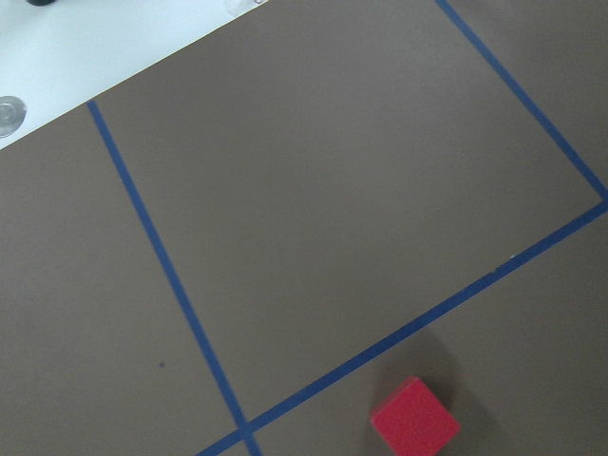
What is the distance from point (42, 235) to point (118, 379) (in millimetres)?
179

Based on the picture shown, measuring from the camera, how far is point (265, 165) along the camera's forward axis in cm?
47.1

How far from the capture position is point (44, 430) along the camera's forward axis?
418 millimetres

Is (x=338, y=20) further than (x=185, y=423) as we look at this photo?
Yes

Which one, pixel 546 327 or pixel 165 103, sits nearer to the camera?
pixel 546 327

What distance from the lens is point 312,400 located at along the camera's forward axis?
1.325 feet

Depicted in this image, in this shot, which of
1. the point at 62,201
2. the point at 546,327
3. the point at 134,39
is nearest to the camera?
the point at 546,327

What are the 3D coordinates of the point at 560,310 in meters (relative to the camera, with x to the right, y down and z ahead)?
(0.236, 0.074, 0.405)

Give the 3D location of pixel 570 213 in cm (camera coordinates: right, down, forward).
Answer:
(25.9, -1.6, 42.8)

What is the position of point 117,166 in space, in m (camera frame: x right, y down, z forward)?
(-0.206, -0.070, 0.487)

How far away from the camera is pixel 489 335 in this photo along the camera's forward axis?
404 mm

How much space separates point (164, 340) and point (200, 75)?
0.297 metres

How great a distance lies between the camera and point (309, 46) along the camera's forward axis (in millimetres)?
506

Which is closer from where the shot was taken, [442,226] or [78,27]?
[442,226]

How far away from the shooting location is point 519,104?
463 millimetres

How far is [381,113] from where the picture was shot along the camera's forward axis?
47.5 centimetres

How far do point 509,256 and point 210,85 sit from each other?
0.369 m

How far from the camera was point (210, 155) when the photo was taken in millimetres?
480

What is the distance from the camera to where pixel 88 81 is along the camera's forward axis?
2.067 feet

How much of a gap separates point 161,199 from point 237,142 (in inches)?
4.03

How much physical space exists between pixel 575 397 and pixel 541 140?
0.813 feet

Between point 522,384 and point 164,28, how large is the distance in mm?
631

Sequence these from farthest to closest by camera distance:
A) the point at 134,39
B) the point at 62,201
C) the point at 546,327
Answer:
1. the point at 134,39
2. the point at 62,201
3. the point at 546,327
